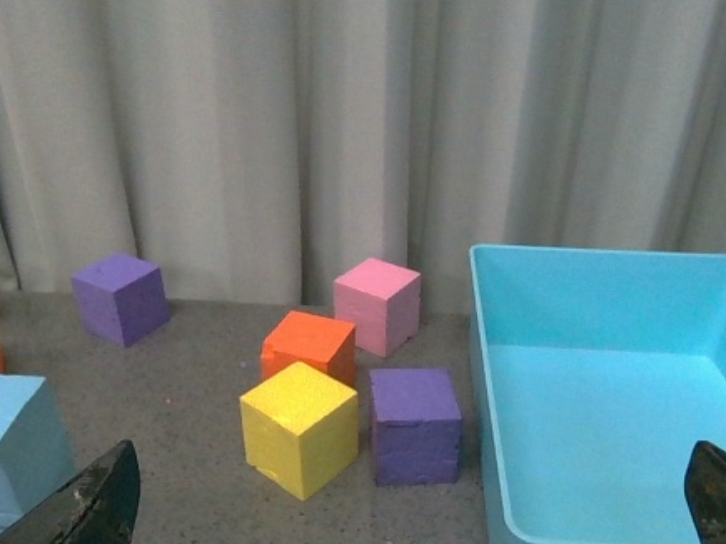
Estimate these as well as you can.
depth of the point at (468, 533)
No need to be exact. About 43cm
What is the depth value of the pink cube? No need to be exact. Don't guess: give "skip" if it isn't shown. About 60cm
